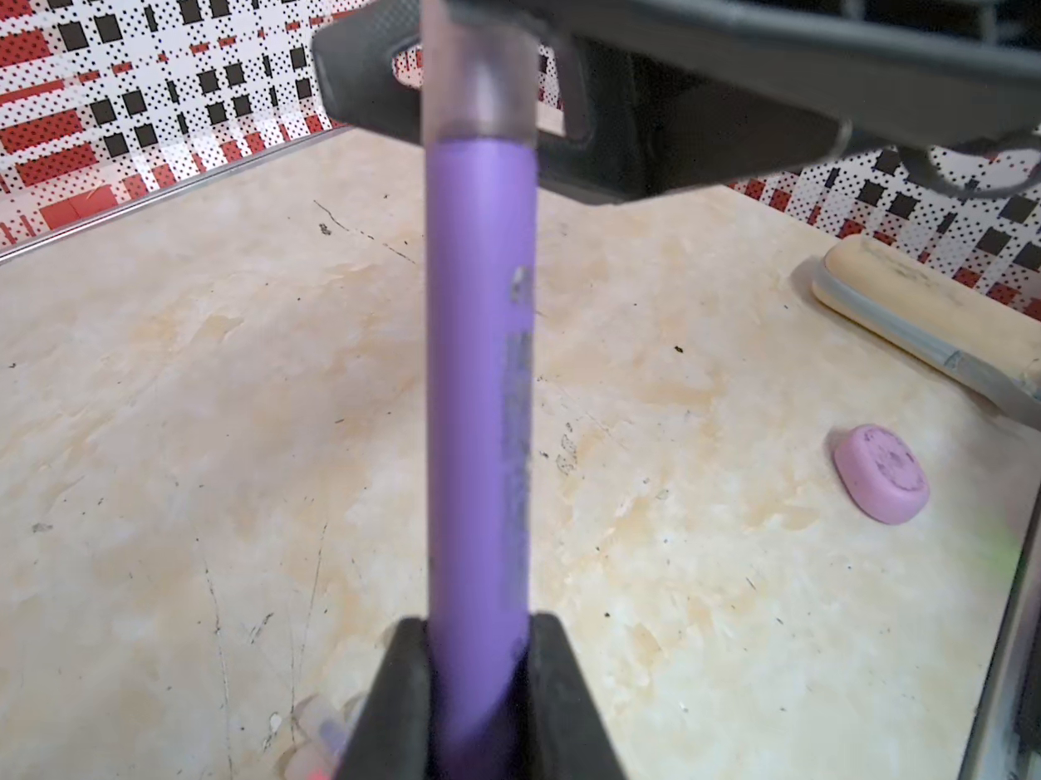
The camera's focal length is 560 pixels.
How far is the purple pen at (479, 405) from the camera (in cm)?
7.0
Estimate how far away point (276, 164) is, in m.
0.62
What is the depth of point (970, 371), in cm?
41.7
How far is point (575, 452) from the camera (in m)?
0.38
